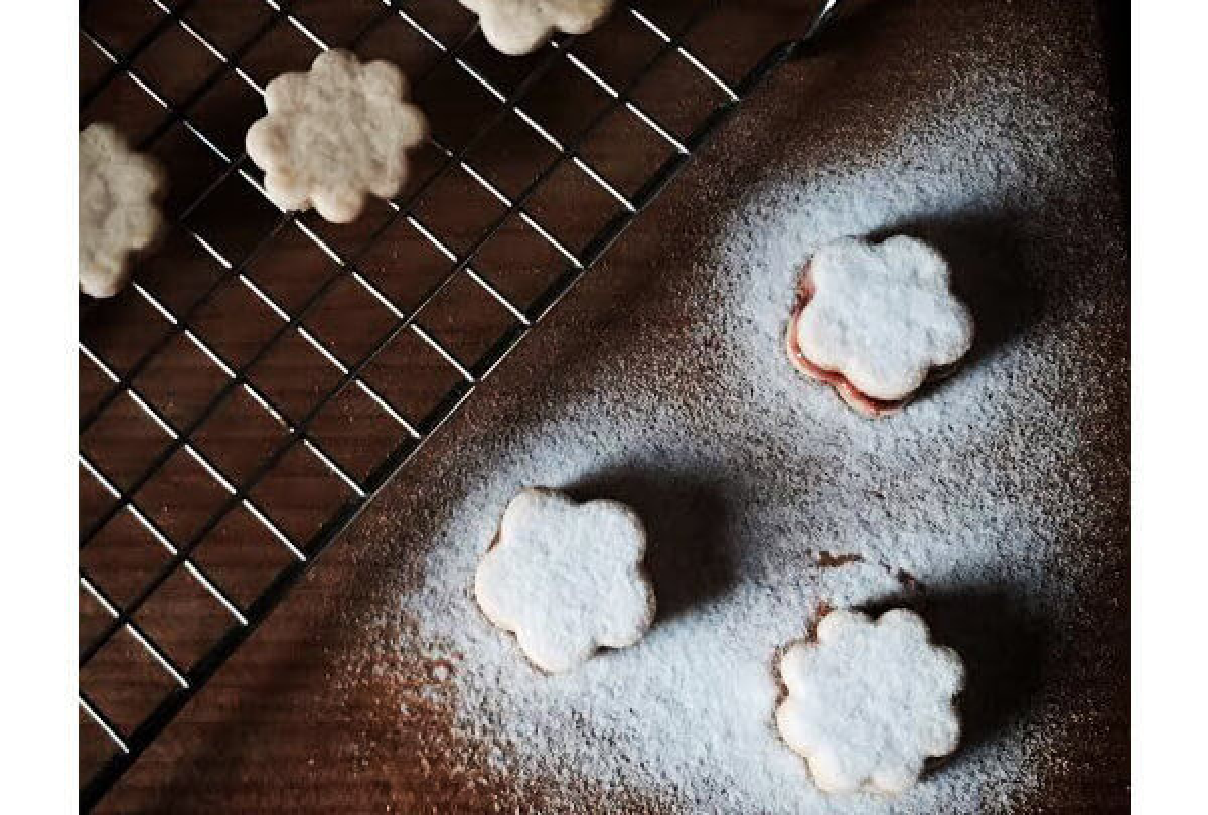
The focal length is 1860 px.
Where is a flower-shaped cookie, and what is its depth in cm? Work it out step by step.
Position in the image: (870, 701)
Edges: (808, 761), (931, 642)
Size in the image = sqrt((931 - 808)^2 + (761 - 642)^2) = 171 px
True size: about 4.2 cm
Distance = focal length * true size / size in the image = 1860 * 4.2 / 171 = 45.7 cm
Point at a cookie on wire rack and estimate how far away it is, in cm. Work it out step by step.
Position in the image: (335, 135)
Edges: (264, 188), (405, 85)
Size in the image = sqrt((405 - 264)^2 + (188 - 85)^2) = 175 px
True size: about 4.3 cm
Distance = focal length * true size / size in the image = 1860 * 4.3 / 175 = 45.7 cm
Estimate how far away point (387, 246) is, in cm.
47.6
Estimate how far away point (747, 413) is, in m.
0.480
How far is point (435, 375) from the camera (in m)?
0.475
